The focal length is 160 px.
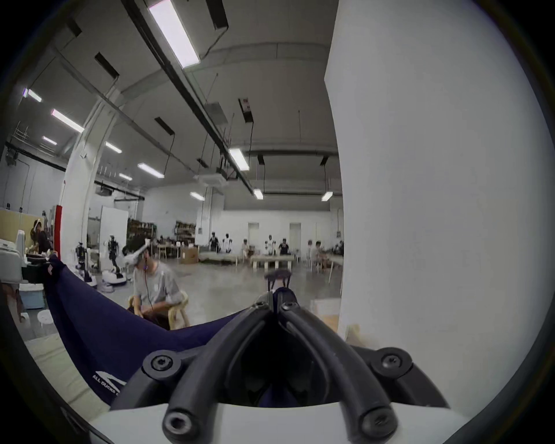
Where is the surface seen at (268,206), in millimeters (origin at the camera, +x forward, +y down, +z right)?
(8484, -826, -479)

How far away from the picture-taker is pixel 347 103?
2.956 feet

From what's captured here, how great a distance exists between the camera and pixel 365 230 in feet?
2.64

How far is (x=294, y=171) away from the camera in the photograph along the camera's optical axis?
28.644ft

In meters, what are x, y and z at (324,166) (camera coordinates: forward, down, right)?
(8.146, -2.975, 2.453)

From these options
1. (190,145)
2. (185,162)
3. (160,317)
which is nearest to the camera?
(160,317)

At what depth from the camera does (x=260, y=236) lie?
824.7cm

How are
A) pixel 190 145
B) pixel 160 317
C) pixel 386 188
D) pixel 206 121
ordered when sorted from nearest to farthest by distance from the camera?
1. pixel 386 188
2. pixel 160 317
3. pixel 206 121
4. pixel 190 145

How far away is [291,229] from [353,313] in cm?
741.4

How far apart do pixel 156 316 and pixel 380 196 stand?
5.691ft

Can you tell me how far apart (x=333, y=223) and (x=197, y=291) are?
698.8 cm

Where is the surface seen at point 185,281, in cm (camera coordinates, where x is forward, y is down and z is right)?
(399.4, 168.0, -260.4)

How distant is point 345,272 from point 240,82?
193.26 inches

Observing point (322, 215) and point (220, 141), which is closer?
point (220, 141)

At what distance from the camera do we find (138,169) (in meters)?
6.94

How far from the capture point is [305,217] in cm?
830.6

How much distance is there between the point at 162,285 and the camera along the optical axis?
1063 millimetres

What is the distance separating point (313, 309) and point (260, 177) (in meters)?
8.07

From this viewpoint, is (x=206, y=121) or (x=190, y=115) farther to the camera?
(x=190, y=115)

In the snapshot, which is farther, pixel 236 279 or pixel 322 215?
pixel 322 215

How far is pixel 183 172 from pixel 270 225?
5797mm

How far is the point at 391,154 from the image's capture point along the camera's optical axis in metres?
0.54

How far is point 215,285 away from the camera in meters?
4.06
